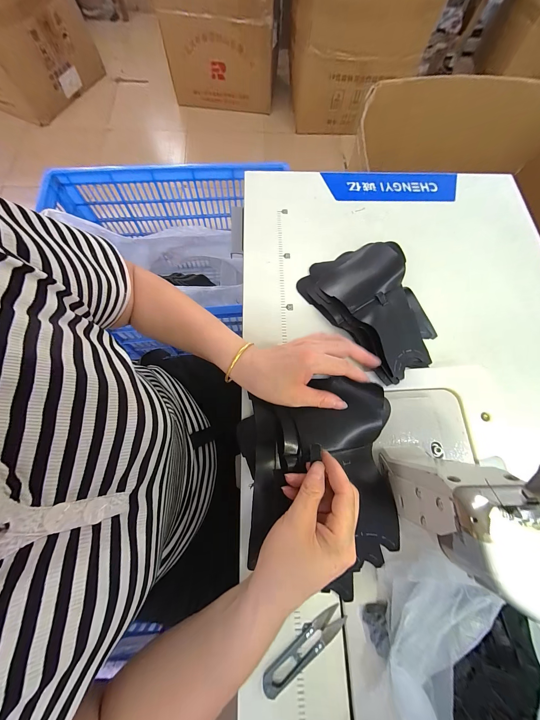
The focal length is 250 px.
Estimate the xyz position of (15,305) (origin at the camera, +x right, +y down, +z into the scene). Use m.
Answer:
(-0.160, -0.034, 0.161)

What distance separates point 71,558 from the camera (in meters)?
0.160

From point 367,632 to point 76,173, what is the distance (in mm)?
1093

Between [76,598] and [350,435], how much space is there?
26.0 centimetres

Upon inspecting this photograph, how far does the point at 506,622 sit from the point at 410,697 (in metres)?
0.113

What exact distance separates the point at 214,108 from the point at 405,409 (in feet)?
7.537

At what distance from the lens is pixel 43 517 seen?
0.497 ft

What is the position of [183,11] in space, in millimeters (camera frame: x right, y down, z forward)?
(-450, -1831, 1346)

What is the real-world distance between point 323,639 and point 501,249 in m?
0.621

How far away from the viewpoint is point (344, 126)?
65.33 inches

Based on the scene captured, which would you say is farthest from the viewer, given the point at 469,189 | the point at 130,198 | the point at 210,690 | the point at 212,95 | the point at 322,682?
the point at 212,95

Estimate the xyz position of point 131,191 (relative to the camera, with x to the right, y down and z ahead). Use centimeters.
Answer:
(-40.6, -49.6, 75.3)

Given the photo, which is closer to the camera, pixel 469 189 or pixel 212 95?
pixel 469 189

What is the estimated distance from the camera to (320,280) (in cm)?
40.6

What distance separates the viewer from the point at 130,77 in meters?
1.709

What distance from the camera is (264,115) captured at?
5.667ft

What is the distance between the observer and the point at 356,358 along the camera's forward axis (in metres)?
0.298

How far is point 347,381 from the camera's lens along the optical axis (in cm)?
30.5

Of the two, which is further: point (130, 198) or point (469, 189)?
point (130, 198)

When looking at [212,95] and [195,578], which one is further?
[212,95]

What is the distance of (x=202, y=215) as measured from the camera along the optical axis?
2.760 feet

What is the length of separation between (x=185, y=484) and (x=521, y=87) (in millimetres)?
1392

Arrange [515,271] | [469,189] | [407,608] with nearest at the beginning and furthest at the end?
[407,608] → [515,271] → [469,189]
